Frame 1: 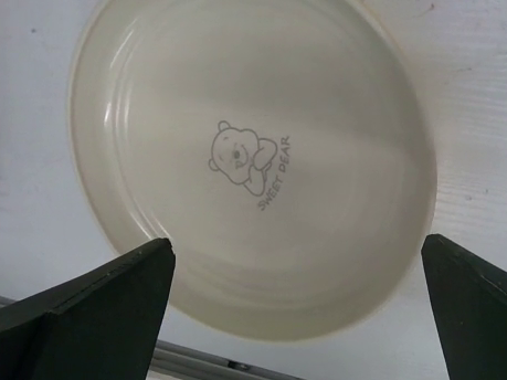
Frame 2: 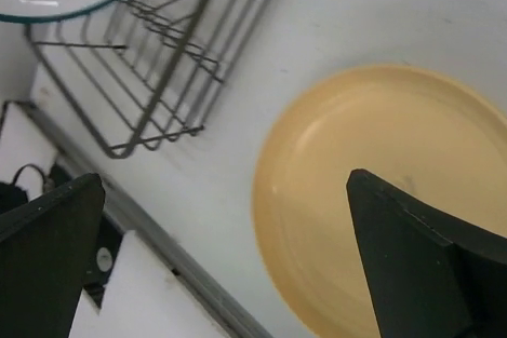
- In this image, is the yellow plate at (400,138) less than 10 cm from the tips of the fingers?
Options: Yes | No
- No
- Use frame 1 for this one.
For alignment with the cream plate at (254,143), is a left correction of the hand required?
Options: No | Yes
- Yes
